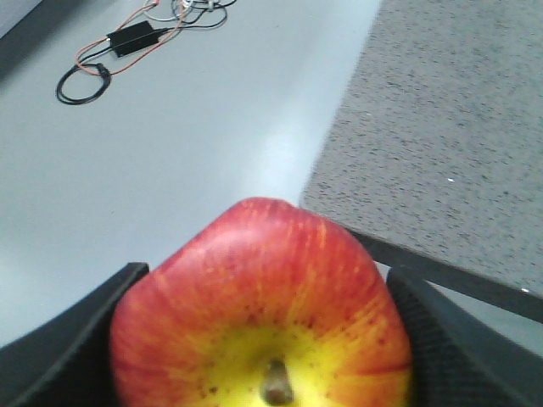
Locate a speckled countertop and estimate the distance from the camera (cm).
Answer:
(441, 145), 35.8 cm

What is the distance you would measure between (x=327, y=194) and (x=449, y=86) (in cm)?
17.1

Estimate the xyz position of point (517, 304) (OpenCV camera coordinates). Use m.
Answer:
(0.183, 0.084, 0.312)

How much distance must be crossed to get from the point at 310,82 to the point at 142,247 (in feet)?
2.79

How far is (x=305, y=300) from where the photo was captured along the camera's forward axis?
88 mm

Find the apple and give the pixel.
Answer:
(263,310)

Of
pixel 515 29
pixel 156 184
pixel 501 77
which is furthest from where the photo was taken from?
pixel 156 184

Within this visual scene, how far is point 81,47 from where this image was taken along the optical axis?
5.421ft

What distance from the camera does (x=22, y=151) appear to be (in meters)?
1.39

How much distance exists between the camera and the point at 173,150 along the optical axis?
1.40 meters

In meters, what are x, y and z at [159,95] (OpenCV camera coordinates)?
(-0.401, -0.350, 1.529)

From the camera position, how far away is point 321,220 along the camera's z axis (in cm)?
10.2

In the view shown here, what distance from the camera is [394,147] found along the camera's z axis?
0.36 metres

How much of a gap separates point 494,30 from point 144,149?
116.5 cm

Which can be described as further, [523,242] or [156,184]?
[156,184]

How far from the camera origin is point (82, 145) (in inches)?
55.42

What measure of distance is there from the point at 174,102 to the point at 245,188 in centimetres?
45.2

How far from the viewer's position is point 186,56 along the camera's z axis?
163.3 cm

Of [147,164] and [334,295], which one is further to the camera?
[147,164]
